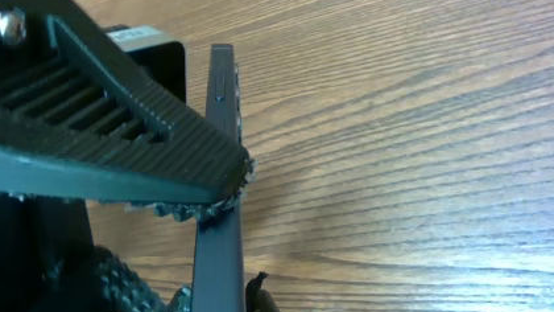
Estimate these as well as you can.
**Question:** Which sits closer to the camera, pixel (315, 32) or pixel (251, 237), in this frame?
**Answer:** pixel (251, 237)

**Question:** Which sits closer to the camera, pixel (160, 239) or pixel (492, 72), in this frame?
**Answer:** pixel (492, 72)

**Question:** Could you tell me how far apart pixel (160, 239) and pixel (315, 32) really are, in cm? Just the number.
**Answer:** 20.4

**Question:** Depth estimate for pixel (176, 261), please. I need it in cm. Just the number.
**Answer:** 30.5

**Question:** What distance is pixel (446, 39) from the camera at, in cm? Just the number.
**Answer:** 29.7

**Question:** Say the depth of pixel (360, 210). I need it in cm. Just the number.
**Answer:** 26.7

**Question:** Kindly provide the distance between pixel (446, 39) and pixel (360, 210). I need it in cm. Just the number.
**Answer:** 13.1

